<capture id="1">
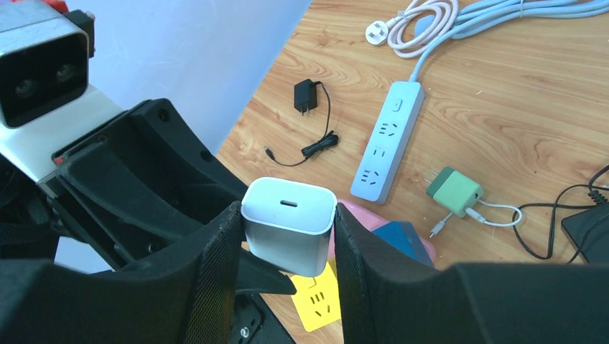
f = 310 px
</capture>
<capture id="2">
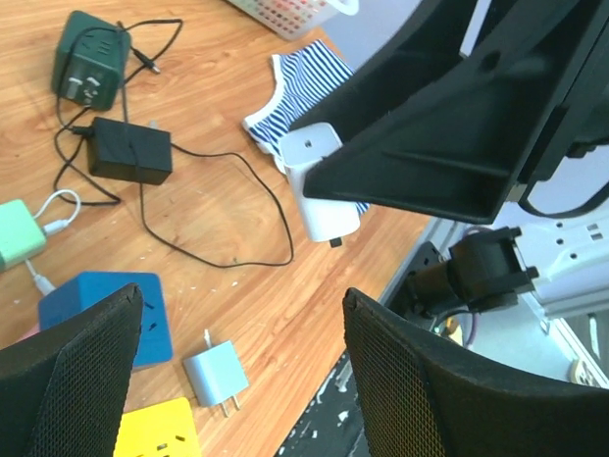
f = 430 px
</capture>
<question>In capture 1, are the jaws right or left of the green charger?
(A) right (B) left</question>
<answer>(B)</answer>
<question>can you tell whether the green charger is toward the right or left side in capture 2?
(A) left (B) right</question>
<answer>(A)</answer>
